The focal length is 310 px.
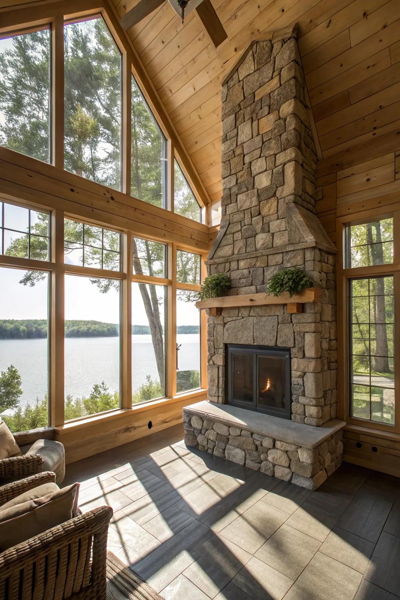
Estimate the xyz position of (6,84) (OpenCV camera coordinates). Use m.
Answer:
(-2.23, -2.48, 3.60)

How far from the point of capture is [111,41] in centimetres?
473

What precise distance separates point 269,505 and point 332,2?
205 inches

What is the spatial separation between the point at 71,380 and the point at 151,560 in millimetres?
2328

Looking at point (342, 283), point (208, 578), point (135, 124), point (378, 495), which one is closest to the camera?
point (208, 578)

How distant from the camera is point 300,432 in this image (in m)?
3.31

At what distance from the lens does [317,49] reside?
147 inches

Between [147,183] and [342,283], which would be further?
[147,183]

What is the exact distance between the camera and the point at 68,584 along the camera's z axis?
162 cm

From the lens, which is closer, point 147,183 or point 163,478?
point 163,478

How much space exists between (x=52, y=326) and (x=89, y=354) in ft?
2.15

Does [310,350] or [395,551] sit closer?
[395,551]

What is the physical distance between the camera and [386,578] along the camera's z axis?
2082 mm

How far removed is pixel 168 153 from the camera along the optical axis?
5625 millimetres

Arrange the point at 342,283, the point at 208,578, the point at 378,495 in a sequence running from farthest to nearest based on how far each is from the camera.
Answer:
the point at 342,283, the point at 378,495, the point at 208,578

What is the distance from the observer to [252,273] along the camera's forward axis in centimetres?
422

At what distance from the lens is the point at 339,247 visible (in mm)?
4004

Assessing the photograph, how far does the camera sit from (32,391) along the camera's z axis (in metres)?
3.61

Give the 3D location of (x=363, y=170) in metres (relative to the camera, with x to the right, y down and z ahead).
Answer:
(1.99, -1.57, 3.80)

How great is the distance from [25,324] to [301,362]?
10.5ft

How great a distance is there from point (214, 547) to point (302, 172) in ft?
13.2

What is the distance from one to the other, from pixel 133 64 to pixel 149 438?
19.0 ft

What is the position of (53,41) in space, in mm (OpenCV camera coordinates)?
(-1865, -3294, 3986)
